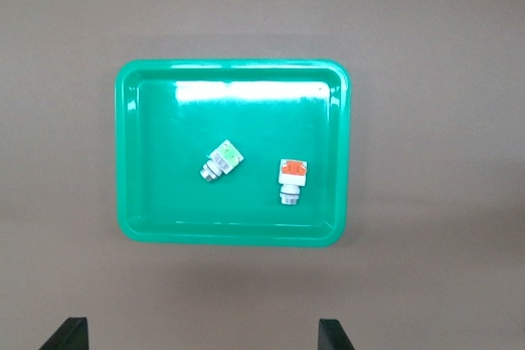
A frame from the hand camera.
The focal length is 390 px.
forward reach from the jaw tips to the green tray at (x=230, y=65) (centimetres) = 39.7
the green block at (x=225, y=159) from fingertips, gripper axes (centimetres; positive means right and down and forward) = (+0.4, -5.7, +39.9)
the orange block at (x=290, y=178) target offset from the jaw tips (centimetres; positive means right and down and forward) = (+9.5, -3.1, +39.1)
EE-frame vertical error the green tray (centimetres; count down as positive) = -18.8
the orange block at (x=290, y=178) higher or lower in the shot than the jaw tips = higher
